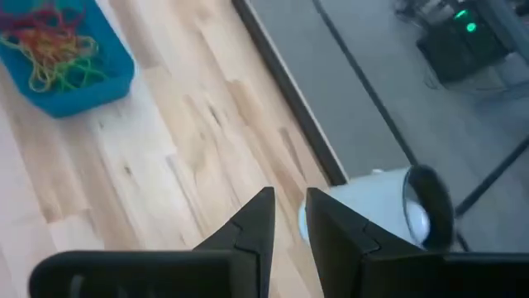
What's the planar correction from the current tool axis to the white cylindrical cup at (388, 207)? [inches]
right by 5.0 inches / down by 4.3 inches
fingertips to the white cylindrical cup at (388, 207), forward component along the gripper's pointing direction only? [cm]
16.4 centimeters
